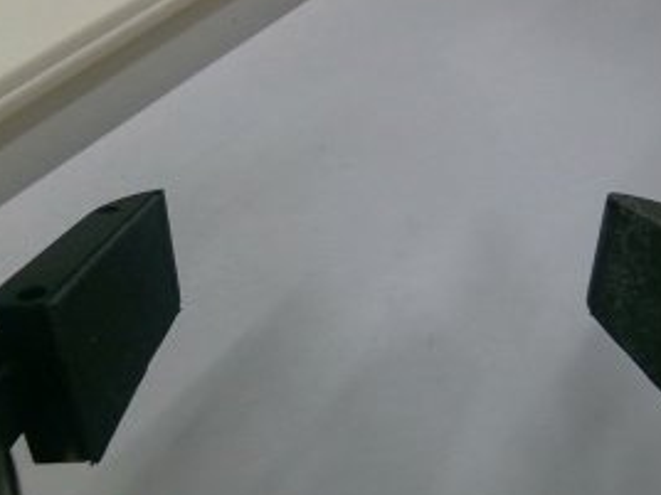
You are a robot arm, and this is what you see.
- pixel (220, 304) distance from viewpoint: 133 millimetres
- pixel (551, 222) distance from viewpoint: 142 millimetres
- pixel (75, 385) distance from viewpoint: 69 millimetres
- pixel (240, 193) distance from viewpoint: 149 millimetres
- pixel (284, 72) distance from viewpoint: 172 millimetres
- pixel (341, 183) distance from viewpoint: 150 millimetres
